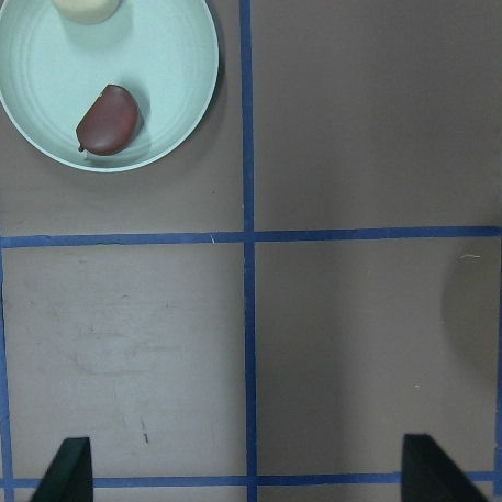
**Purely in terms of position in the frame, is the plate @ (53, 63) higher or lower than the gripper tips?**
higher

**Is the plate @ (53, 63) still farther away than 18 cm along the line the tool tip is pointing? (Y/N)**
Y

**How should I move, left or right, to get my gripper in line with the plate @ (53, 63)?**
left

